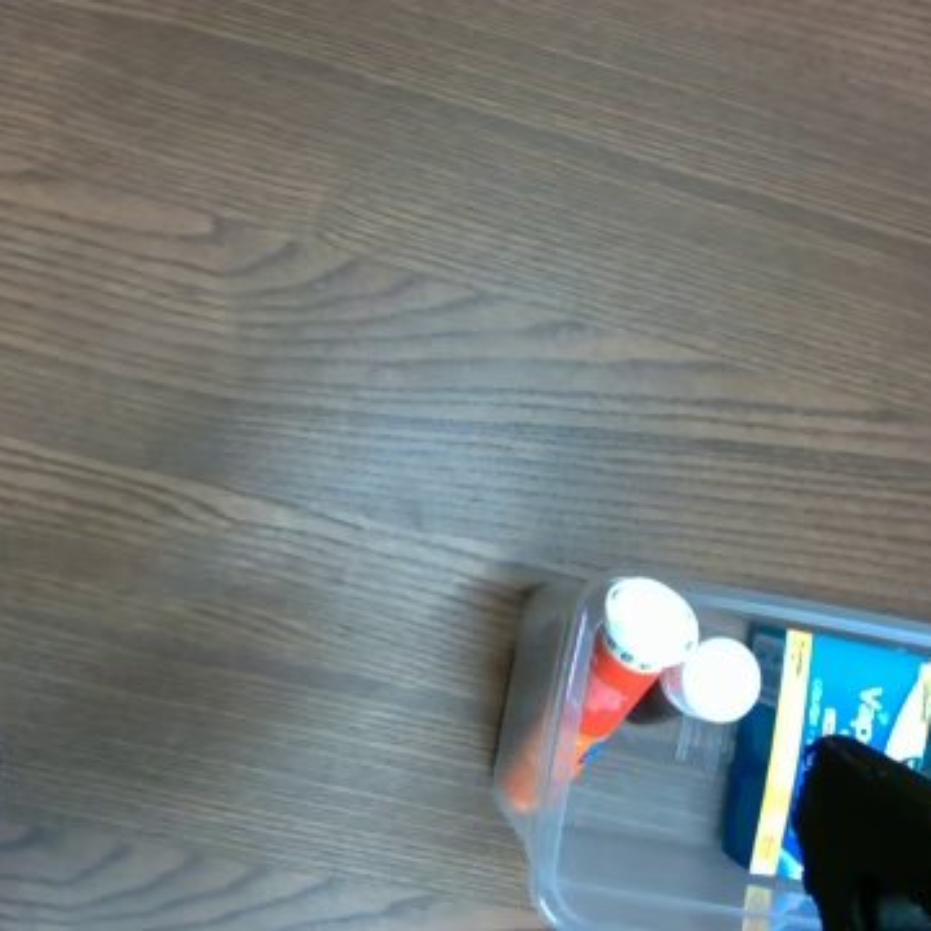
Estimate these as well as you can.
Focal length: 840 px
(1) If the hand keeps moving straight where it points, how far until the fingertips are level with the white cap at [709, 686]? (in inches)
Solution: 6.3 in
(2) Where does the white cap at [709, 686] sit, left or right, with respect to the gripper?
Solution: right
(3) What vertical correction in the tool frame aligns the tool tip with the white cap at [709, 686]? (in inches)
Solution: 5.0 in down
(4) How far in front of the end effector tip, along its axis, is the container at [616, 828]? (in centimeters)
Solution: 21.5 cm
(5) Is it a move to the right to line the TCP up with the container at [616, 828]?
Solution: yep
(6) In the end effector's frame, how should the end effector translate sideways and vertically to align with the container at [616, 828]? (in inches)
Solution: 4.2 in to the right, 10.3 in down
